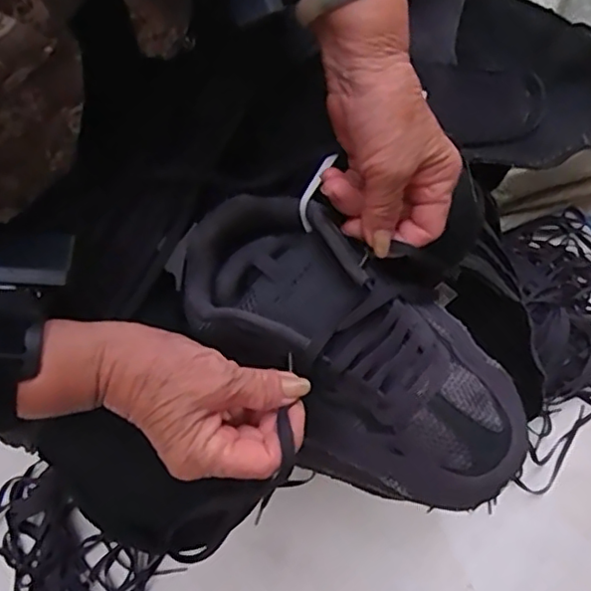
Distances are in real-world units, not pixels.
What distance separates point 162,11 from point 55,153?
0.105m

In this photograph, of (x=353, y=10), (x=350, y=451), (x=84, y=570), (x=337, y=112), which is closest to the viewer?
(x=353, y=10)

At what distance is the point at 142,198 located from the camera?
0.375m

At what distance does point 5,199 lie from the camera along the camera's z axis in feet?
1.184

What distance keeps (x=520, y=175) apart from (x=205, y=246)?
0.523m

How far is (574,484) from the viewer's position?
0.773 metres

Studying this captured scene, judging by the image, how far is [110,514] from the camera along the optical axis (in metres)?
0.413

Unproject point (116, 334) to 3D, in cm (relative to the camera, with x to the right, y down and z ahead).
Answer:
(-9.2, 2.0, 31.2)

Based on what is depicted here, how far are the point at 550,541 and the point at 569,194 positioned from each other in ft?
1.453

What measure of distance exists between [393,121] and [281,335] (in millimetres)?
133

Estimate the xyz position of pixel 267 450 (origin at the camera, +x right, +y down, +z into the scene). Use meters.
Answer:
(-0.015, 0.080, 0.313)

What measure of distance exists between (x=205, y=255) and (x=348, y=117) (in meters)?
0.133

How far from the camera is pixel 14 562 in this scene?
70.6 centimetres

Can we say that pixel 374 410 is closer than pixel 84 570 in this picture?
Yes

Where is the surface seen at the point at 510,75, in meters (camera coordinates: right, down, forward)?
(0.190, -0.194, 0.535)

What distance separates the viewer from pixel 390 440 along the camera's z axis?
0.380 meters

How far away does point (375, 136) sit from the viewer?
32.9cm

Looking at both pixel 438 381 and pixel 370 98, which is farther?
pixel 438 381

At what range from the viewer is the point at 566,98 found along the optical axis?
0.497m

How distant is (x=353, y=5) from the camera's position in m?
0.316

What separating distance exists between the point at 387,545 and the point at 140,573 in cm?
29.9

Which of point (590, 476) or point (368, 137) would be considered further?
point (590, 476)

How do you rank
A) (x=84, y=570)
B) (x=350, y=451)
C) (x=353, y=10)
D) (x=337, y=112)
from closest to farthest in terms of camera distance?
(x=353, y=10)
(x=337, y=112)
(x=350, y=451)
(x=84, y=570)
